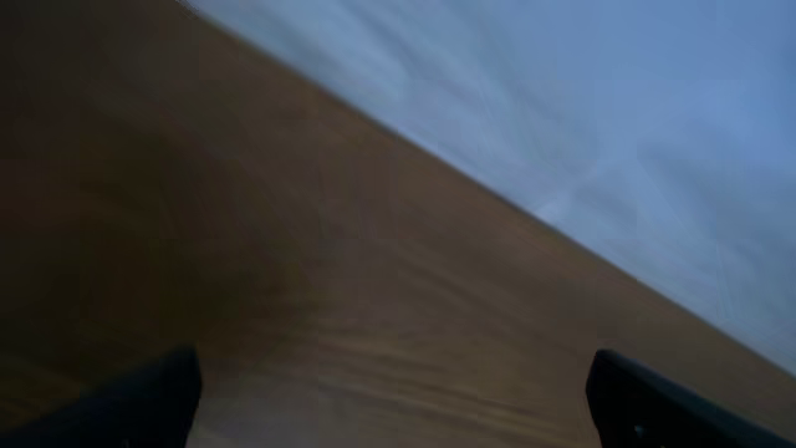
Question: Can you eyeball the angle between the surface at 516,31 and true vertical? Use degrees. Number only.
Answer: 1

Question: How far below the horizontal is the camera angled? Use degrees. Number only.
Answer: 50

